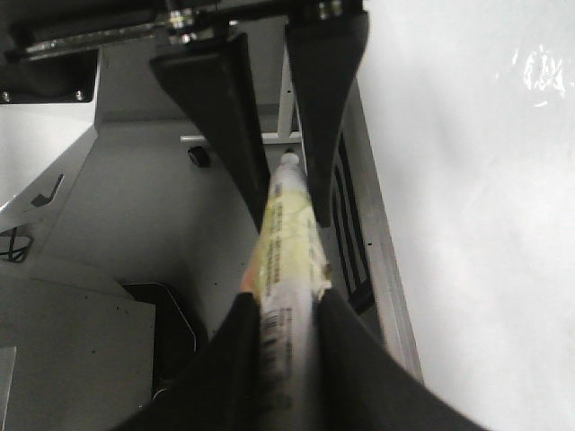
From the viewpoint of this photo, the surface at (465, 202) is 26.7 cm away.
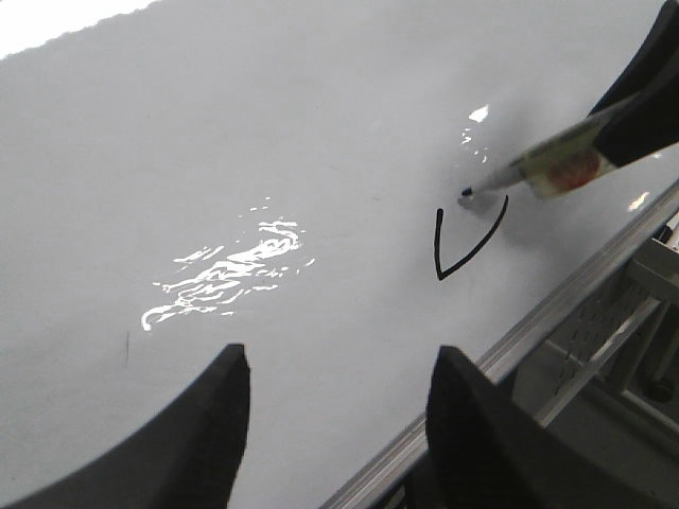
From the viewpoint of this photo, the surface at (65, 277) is 23.0 cm away.
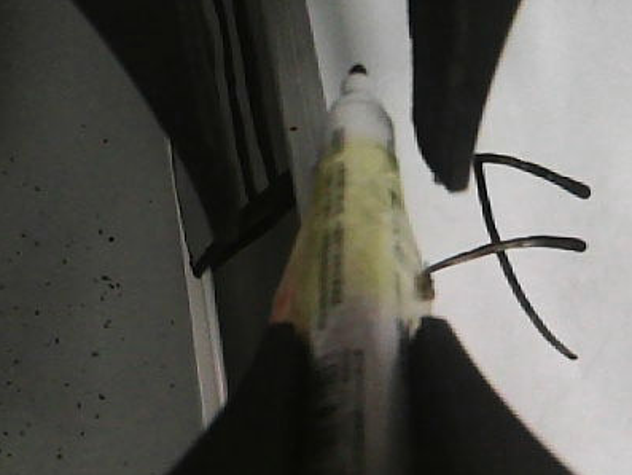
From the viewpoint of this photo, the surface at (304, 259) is 12.3 cm away.
